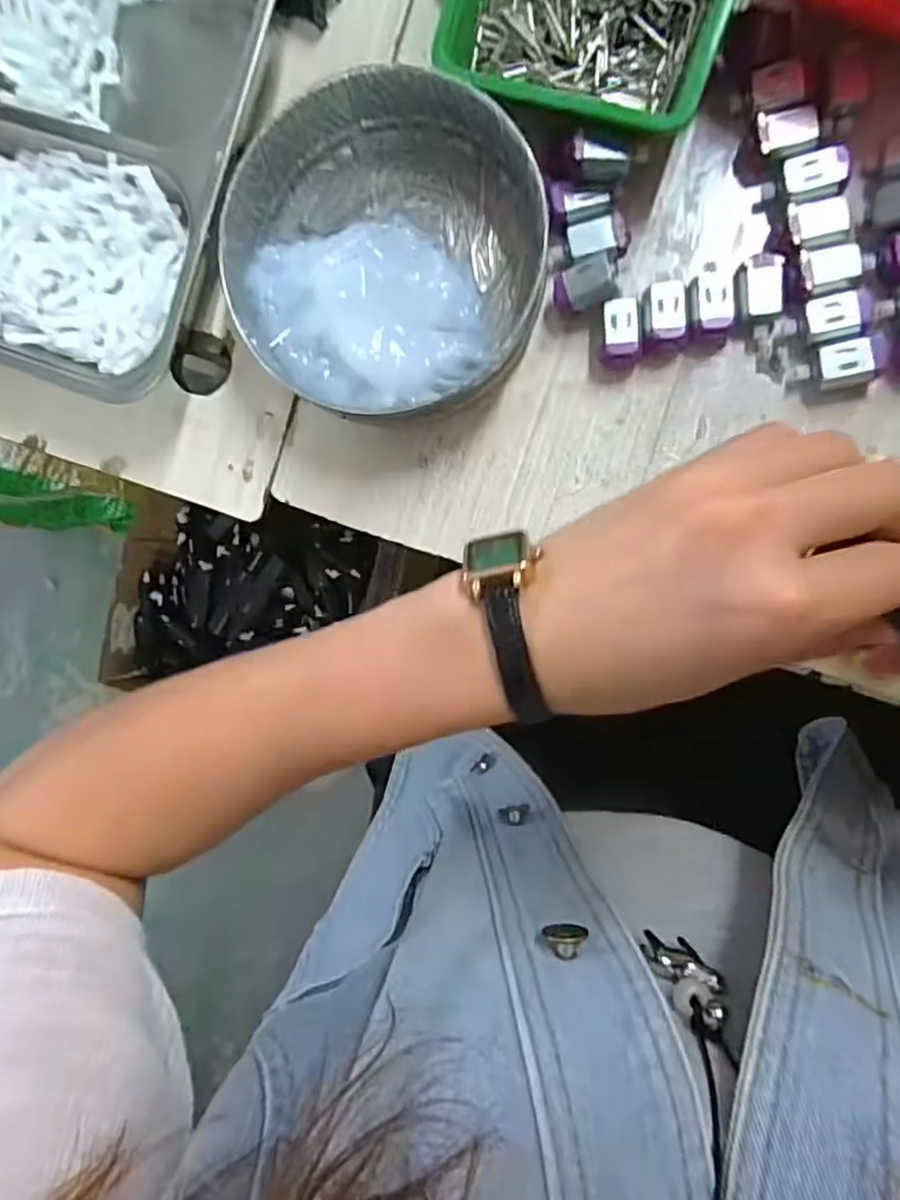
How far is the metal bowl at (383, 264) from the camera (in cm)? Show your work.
Edge pixels: (383, 65), (383, 420)
Real size ≈ 16.0 cm
Size in the image = 420 - 65 = 355 px
Focal length ≈ 680 px
Distance = focal length × real size / size in the image = 680 × 16.0 / 355 = 30.6 cm
